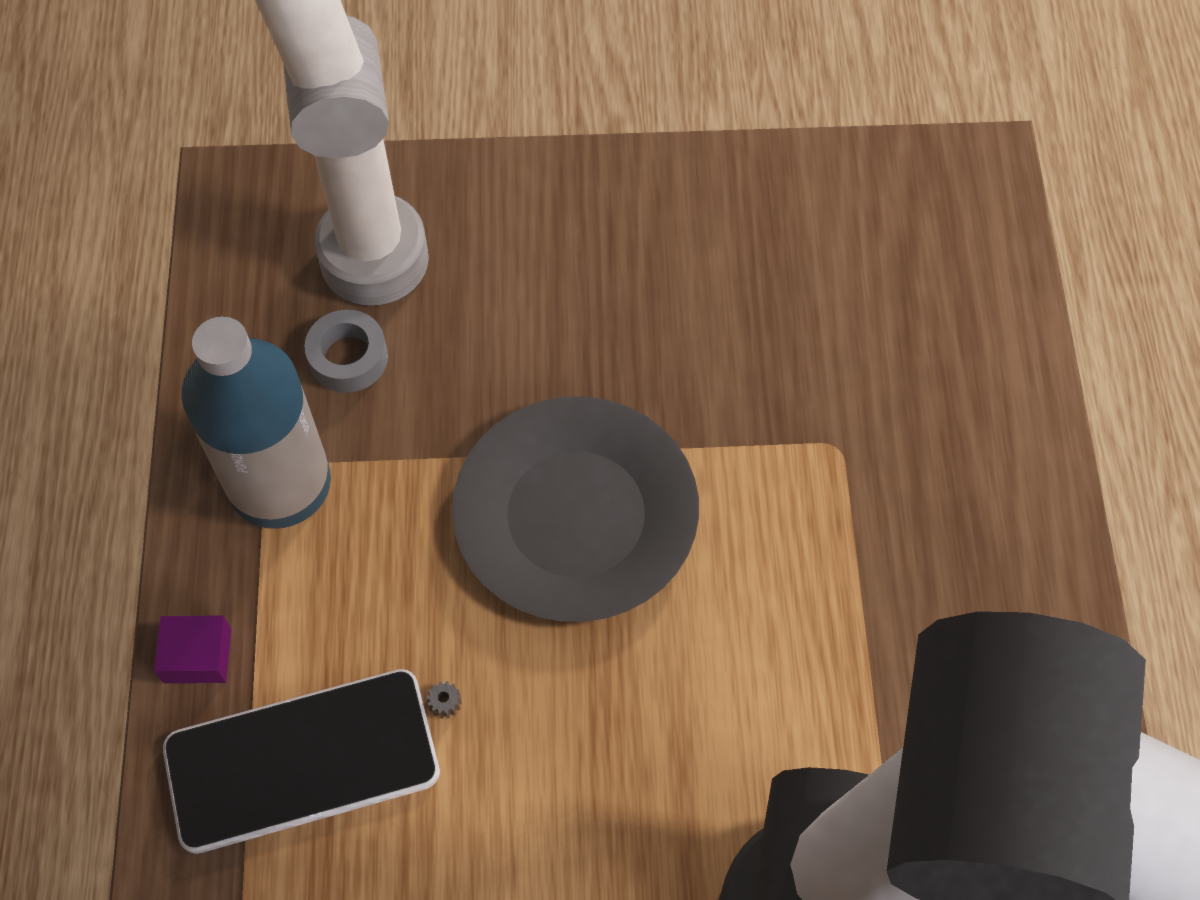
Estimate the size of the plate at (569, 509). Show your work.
Real span ≈ 15.5 cm
Endpoints: (452, 509), (698, 509)
Apparent span = 698 - 452 = 246 px
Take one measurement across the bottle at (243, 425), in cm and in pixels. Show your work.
Real span ≈ 6.5 cm
Endpoints: (203, 446), (304, 396)
Apparent span = sqrt((304 - 203)^2 + (446 - 396)^2) = 113 px
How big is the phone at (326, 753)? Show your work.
Real span ≈ 15.5 cm
Endpoints: (171, 796), (428, 725)
Apparent span = sqrt((428 - 171)^2 + (796 - 725)^2) = 267 px
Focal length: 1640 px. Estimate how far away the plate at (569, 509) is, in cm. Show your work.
Depth = focal length * real span / apparent span = 1640 * 15.5 / 246 = 103.3 cm
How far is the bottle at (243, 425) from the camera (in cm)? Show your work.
Depth = focal length * real span / apparent span = 1640 * 6.5 / 113 = 94.3 cm
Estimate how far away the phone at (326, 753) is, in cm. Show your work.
Depth = focal length * real span / apparent span = 1640 * 15.5 / 267 = 95.2 cm
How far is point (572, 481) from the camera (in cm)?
105.1
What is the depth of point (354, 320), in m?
1.09
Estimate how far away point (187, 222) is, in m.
1.15
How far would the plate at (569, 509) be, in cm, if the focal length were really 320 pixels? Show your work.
Depth = focal length * real span / apparent span = 320 * 15.5 / 246 = 20.2 cm
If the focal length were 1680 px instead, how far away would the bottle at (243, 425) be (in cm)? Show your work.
Depth = focal length * real span / apparent span = 1680 * 6.5 / 113 = 96.6 cm
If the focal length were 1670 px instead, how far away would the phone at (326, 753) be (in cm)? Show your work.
Depth = focal length * real span / apparent span = 1670 * 15.5 / 267 = 96.9 cm
